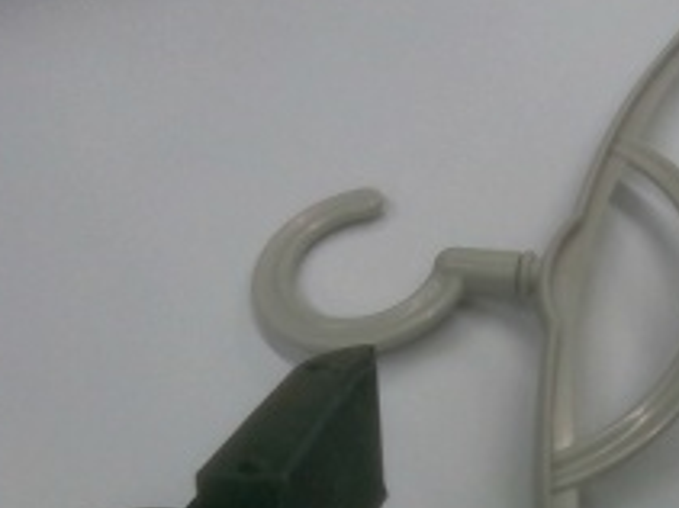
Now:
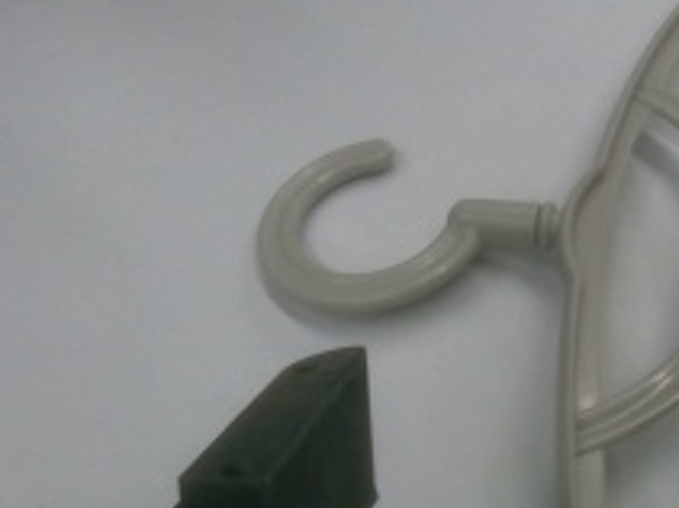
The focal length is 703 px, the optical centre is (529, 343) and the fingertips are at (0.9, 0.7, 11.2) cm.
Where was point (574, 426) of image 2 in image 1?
[550, 465]
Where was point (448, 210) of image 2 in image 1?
[434, 258]
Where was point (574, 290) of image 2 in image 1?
[552, 335]
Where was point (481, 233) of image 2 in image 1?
[465, 279]
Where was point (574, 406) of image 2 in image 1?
[551, 446]
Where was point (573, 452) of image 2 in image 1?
[550, 490]
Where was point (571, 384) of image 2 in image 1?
[548, 425]
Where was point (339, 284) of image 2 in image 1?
[331, 328]
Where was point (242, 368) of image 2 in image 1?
[236, 407]
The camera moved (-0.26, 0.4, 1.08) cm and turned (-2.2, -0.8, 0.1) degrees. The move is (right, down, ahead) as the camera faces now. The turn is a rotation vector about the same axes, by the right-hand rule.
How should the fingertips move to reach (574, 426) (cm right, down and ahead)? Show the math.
In image 1: (550, 465)
Lens distortion: small
Corrected for the turn = (550, 465) rotated by (2.2, 0.8, -0.1) degrees = (560, 437)
Parallax in x = 560 − 574 = -14 px
Pixels from centre = 560 − 529 = 31 px
Depth = (focal length × move right − pixels from centre × move ahead) ÷ parallax = (703 × (-0.26) − 31 × 1.08) ÷ (-14) = (-182.78 − 33.48) ÷ (-14) = -216.26 ÷ (-14) = 15.4 cm
Right of the camera = (x − centre x) × depth ÷ focal length = (574 − 529) × 15.4 ÷ 703 = 1.0 cm
Down from the camera = (y − centre y) × depth ÷ focal length = (426 − 343) × 15.4 ÷ 703 = 1.8 cm
Offset = (right, down, depth) − fingertips = (1.0, 1.8, 15.4) − (0.9, 0.7, 11.2) = (0.1, 1.1, 4.2) cm
Between the fingers? no
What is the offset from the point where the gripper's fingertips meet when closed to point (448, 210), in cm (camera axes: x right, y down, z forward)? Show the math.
In image 1: (434, 258)
Lens distortion: small
Corrected for the turn = (434, 258) rotated by (2.2, 0.8, -0.1) degrees = (443, 231)
Parallax in y = 231 − 210 = 21 px
Pixels from centre = 231 − 343 = -112 px
Depth = (focal length × move down − pixels from centre × move ahead) ÷ parallax = (703 × 0.4 − (-112) × 1.08) ÷ 21 = (281.2 − (-120.96)) ÷ 21 = 402.16 ÷ 21 = 19.2 cm
Right of the camera = (x − centre x) × depth ÷ focal length = (448 − 529) × 19.2 ÷ 703 = -2.2 cm
Down from the camera = (y − centre y) × depth ÷ focal length = (210 − 343) × 19.2 ÷ 703 = -3.6 cm
Offset = (right, down, depth) − fingertips = (-2.2, -3.6, 19.2) − (0.9, 0.7, 11.2) = (-3.1, -4.3, 8.0) cm
Between the fingers? no
